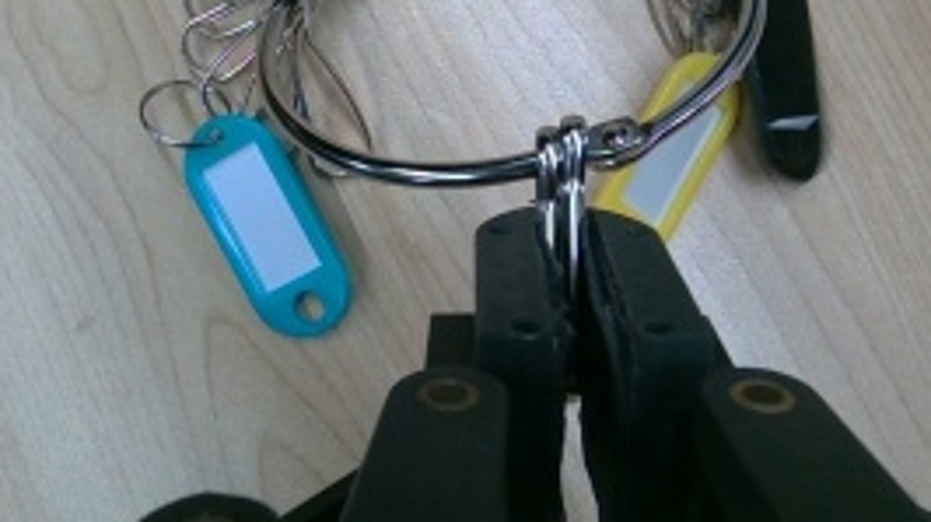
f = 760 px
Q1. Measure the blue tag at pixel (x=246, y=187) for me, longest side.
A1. Approximately 4.6 cm.

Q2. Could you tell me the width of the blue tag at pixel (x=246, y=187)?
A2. Approximately 1.8 cm.

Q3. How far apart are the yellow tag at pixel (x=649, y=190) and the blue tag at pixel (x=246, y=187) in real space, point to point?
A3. Approximately 7.7 cm.

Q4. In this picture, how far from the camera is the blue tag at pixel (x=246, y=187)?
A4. Approximately 14.3 cm.

